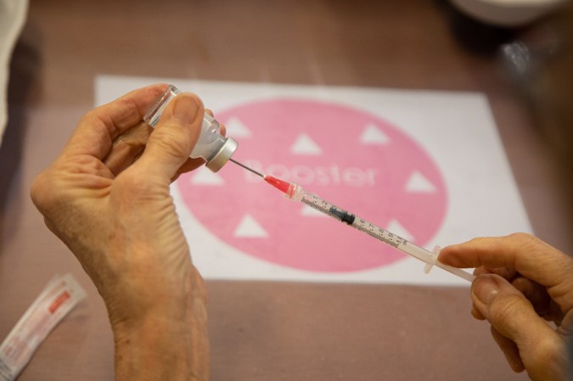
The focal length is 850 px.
**Question:** The syringe at pixel x=360, y=223 — depth?
[A] 26.0 centimeters [B] 76.3 centimeters [C] 130.5 centimeters [D] 44.6 centimeters
**Answer:** D

**Question:** Could you estimate how far the point at x=267, y=272 is from the camera?
[A] 49.7 centimeters [B] 77.3 centimeters
**Answer:** A

**Question:** Is the point at x=383, y=77 out past 30 centimeters from the camera?
[A] No [B] Yes
**Answer:** B

**Question:** Distance from camera: which is greater, the point at x=564, y=204 or the point at x=74, y=238?
[A] the point at x=74, y=238 [B] the point at x=564, y=204
**Answer:** B

**Question:** Let me check the distance from the syringe at pixel x=360, y=223 to the point at x=267, y=272.
[A] 18.3 centimeters [B] 11.9 centimeters [C] 7.7 centimeters
**Answer:** C

